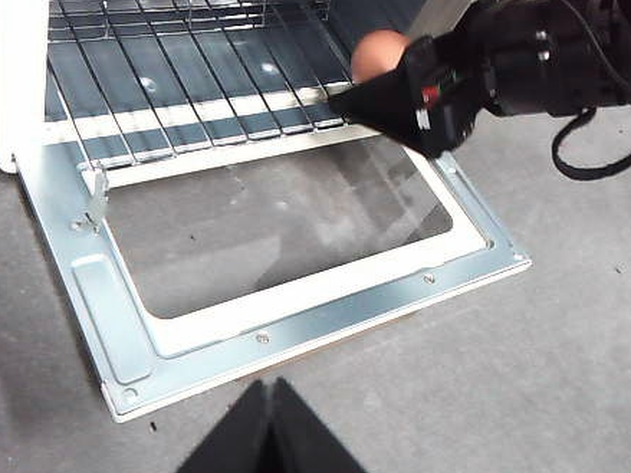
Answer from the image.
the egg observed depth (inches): 17
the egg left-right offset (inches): right: 3
